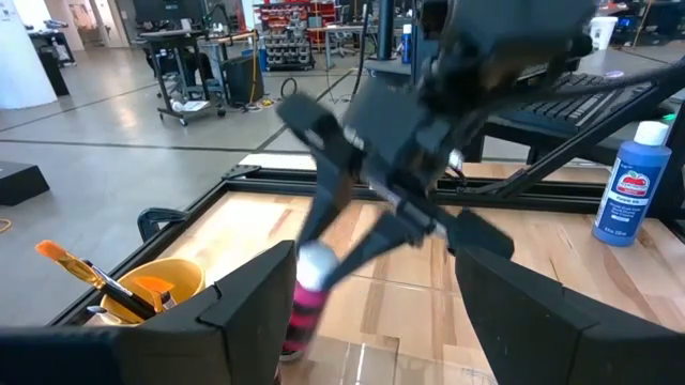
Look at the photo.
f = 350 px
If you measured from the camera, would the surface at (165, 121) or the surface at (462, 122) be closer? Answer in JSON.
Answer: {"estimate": "surface at (462, 122)"}
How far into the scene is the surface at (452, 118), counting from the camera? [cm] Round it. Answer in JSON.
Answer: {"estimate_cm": 22}
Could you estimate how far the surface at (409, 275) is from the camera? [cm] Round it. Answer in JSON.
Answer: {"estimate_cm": 44}
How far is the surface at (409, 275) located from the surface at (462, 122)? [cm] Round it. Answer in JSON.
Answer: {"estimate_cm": 27}
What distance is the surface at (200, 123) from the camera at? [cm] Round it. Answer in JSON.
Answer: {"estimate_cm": 398}
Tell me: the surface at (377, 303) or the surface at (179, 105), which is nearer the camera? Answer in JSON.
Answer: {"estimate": "surface at (377, 303)"}
